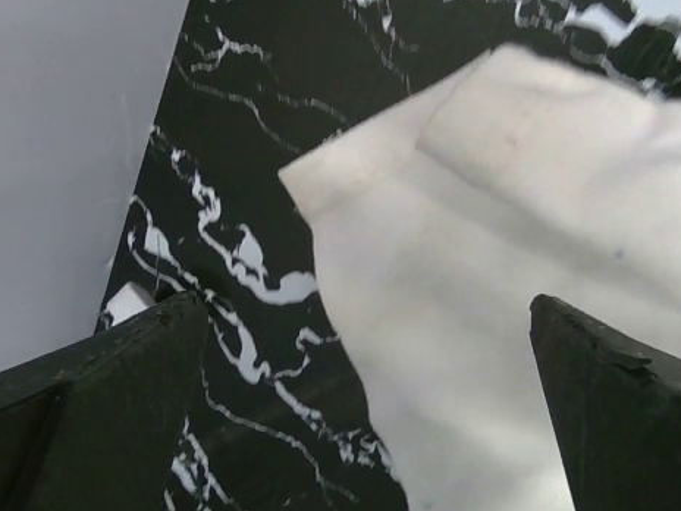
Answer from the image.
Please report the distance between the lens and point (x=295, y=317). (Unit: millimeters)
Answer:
240
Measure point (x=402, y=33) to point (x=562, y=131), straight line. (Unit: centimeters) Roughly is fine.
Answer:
7
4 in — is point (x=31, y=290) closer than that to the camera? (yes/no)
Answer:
No
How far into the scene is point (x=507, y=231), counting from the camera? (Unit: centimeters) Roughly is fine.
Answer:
18
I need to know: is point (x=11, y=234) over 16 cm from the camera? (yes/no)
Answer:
Yes
